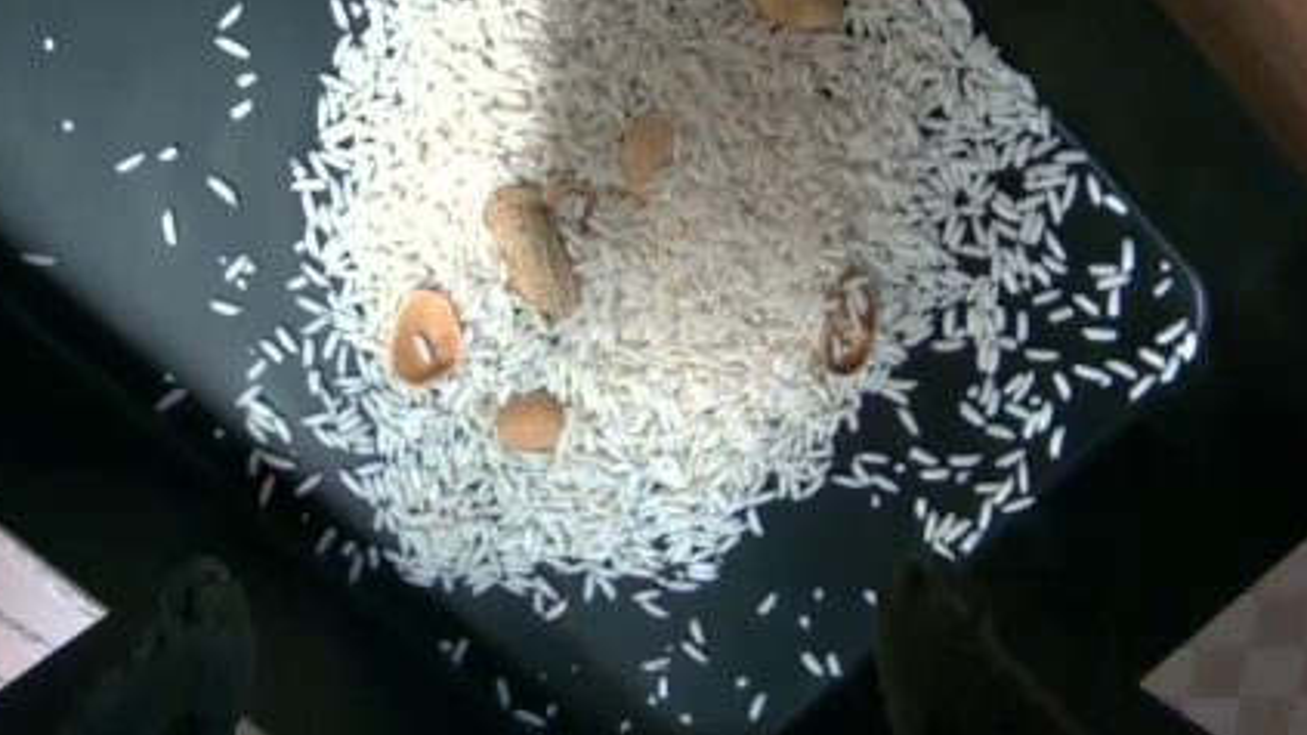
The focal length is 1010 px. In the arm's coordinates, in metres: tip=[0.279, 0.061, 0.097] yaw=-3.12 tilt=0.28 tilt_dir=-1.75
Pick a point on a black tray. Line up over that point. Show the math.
Black tray: pixel (1271, 433)
Going straight down, the gripper lands at: (519, 330)
Error right in the image ≈ 0.143 m
Error up in the image ≈ -0.016 m
Image right, in the arm's axes = (cos(yaw), sin(yaw)) = (cos(-3.12), sin(-3.12)) = (-1.000, -0.022)
Image up, in the arm's axes = (-sin(yaw), cos(yaw)) = (0.022, -1.000)
Move = error right × image right + error up × image up = 0.143 × (-1.000, -0.022) + (-0.016) × (0.022, -1.000) = (-0.143, 0.013) m
Target = tip + move = (0.279, 0.061) + (-0.143, 0.013) = (0.136, 0.074) m
Length of the move = √((-0.143)² + 0.013²) = 0.144 m
Lined up before moving (within 0.02 m)? 0.144 ≥ 0.02, so no
